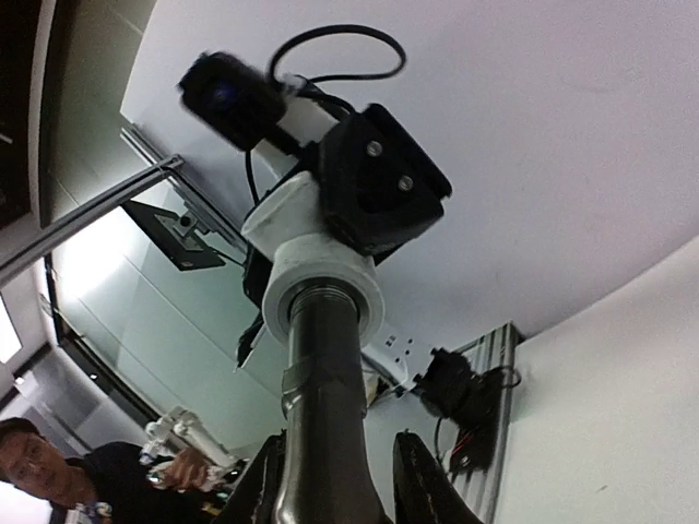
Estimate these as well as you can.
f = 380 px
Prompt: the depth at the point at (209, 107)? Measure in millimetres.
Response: 174 millimeters

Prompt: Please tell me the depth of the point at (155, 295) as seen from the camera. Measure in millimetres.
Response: 1814 millimeters

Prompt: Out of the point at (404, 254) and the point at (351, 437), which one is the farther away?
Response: The point at (404, 254)

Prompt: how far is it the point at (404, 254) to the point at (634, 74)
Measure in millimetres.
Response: 482 millimeters

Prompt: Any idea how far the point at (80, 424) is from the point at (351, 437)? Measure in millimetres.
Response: 4062 millimeters

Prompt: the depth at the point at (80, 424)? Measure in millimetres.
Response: 2829 millimeters

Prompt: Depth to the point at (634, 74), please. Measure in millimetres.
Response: 354 millimeters

